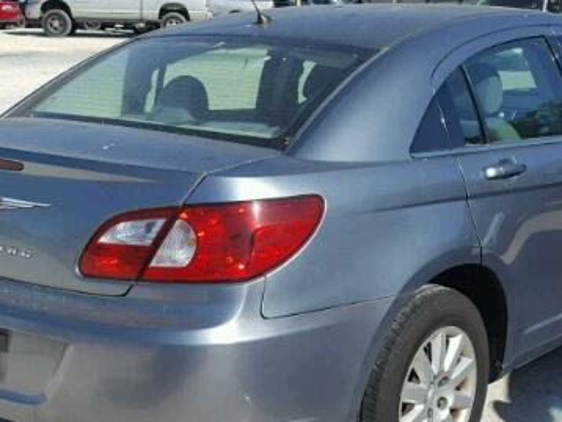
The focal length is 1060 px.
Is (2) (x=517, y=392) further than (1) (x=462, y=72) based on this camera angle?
Yes

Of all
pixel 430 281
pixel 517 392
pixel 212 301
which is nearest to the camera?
pixel 212 301

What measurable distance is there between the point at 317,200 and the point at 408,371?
0.70 metres

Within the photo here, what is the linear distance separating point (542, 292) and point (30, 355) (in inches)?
78.5

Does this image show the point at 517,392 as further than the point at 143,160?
Yes

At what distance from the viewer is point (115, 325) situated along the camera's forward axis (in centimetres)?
304

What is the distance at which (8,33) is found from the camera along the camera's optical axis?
3422cm

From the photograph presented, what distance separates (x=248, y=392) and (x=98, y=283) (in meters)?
0.55

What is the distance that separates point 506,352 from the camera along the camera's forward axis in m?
3.96

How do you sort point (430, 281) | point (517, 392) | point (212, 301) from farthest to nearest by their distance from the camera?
point (517, 392)
point (430, 281)
point (212, 301)

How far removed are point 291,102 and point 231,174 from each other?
23.7 inches

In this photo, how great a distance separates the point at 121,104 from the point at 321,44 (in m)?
0.77

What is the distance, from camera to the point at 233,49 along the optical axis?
412 centimetres

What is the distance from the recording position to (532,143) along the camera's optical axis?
4.09 m

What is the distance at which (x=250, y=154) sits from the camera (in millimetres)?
3286

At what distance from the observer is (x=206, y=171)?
3116mm

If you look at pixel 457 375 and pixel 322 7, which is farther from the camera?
pixel 322 7

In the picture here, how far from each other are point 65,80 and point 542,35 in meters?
1.99

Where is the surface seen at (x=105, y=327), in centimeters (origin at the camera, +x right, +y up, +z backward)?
(-50, -33, -305)

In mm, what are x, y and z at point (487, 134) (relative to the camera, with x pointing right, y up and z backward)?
(766, 285, -3908)

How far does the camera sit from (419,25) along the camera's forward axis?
13.0 ft

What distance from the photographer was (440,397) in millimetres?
3610

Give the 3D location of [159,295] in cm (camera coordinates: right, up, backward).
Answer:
(-35, -24, -304)
